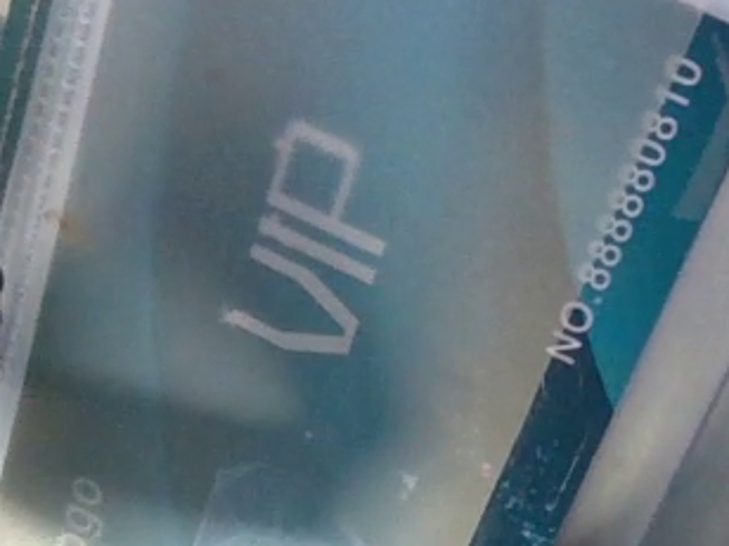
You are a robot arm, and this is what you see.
Report the depth value at the point at (x=476, y=528).
9.0 cm
Camera distance of the point at (x=121, y=230)?
9.8 cm
If I drew a straight line from the point at (x=476, y=528) to the point at (x=218, y=329), how long would it be?
2.9 cm
Are the camera and the point at (x=372, y=329) separated by more than 18 cm? Return a boolean.
false
